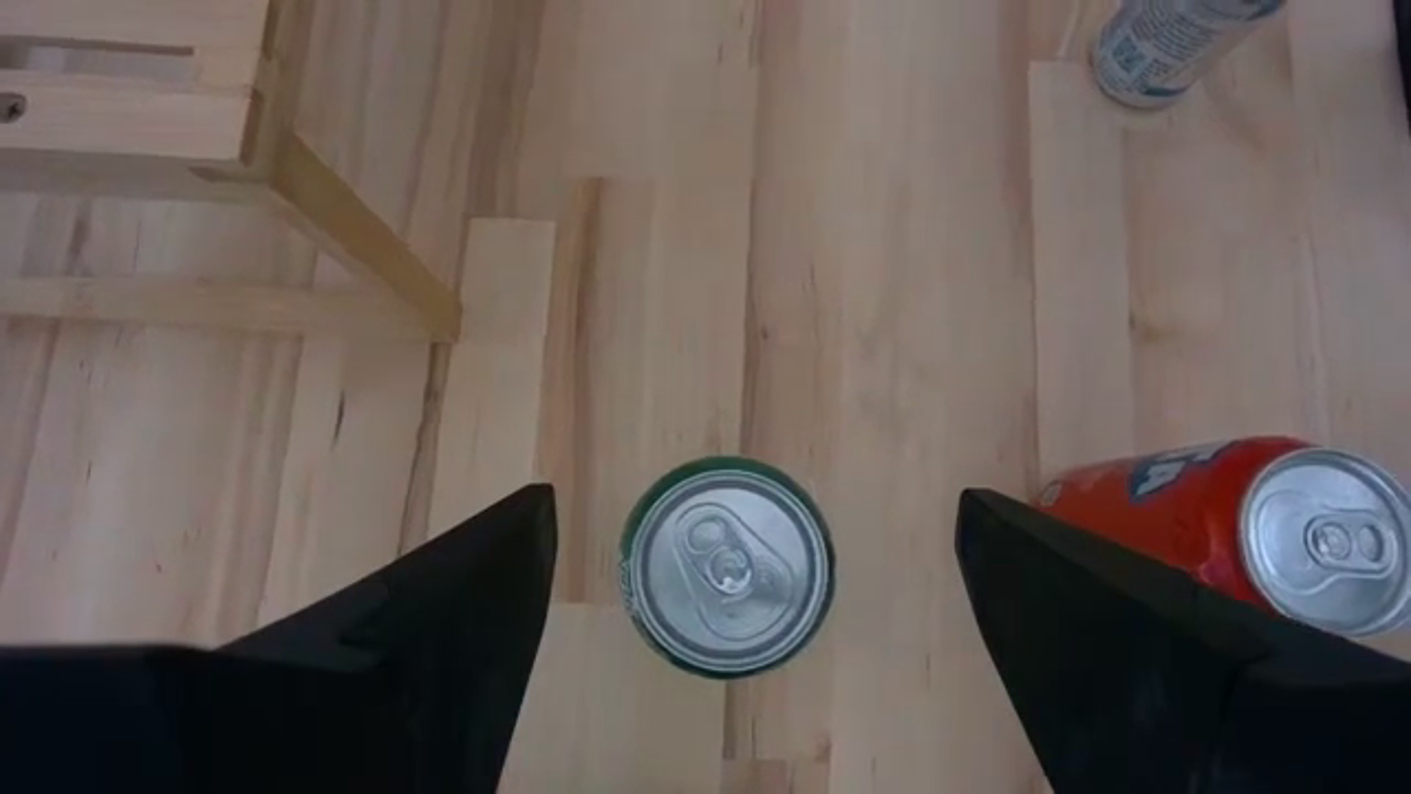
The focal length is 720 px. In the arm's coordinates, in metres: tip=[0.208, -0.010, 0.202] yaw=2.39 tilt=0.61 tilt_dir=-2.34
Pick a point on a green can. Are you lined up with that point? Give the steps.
Green can: pixel (724, 565)
Going straight down, the gripper lands at: (747, 558)
Error right in the image ≈ -0.006 m
Error up in the image ≈ -0.002 m
Image right, in the arm's axes = (cos(yaw), sin(yaw)) = (cos(2.39), sin(2.39)) = (-0.731, 0.683)
Image up, in the arm's axes = (-sin(yaw), cos(yaw)) = (-0.683, -0.731)
Move = error right · image right + error up · image up = -0.006 · (-0.731, 0.683) + (-0.002) · (-0.683, -0.731) = (0.006, -0.003) m
Target = tip + move = (0.208, -0.010) + (0.006, -0.003) = (0.214, -0.013) m
Length of the move = √(0.006² + (-0.003)²) = 0.007 m
Lined up (within 0.02 m)? 0.007 < 0.02, so yes
